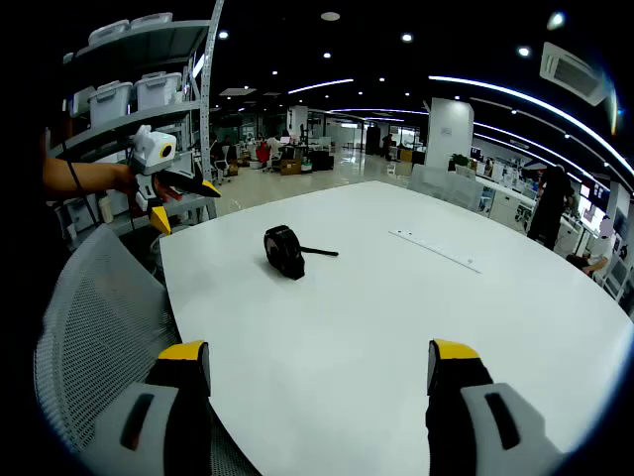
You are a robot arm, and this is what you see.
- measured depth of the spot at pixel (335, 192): 98 centimetres
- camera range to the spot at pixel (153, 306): 28 centimetres
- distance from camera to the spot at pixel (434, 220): 73 centimetres
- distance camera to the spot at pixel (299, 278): 41 centimetres
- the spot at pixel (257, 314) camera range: 32 centimetres
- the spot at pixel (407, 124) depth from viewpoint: 540 centimetres
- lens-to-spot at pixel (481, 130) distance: 436 centimetres
